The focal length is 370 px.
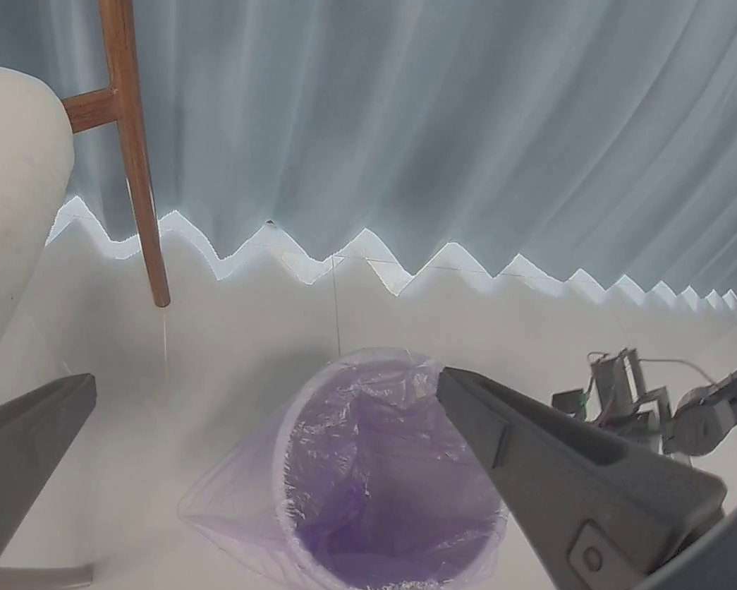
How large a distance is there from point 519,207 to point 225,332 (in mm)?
601

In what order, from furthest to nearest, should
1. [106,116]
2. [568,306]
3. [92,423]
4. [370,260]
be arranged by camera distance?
[568,306]
[370,260]
[92,423]
[106,116]

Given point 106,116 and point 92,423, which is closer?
point 106,116

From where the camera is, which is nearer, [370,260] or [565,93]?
[565,93]

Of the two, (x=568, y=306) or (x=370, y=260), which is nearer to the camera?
(x=370, y=260)

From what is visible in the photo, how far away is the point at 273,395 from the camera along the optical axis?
56.3 centimetres

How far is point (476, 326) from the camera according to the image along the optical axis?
2.586 feet

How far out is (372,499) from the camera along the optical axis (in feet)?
1.513

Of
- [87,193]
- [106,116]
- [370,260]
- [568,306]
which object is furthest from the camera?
[568,306]

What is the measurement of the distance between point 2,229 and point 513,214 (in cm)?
78.8

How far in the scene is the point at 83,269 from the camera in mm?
531

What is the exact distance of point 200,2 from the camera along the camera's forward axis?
31.0 cm

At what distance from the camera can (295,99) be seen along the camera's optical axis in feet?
1.576

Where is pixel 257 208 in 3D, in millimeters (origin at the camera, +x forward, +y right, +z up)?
(618, -195, 152)

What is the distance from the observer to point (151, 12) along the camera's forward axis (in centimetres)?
31.0

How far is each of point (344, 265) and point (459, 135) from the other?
1.132 feet

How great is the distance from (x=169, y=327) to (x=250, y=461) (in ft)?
1.107

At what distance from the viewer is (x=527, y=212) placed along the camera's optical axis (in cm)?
71.3

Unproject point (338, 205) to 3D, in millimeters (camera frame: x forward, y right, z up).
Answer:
(566, -44, 140)

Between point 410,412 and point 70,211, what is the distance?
700mm

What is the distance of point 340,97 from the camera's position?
0.449 metres

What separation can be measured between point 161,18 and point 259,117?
0.197 meters

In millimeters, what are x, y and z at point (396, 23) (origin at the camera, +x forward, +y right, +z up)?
(341, 49, 293)
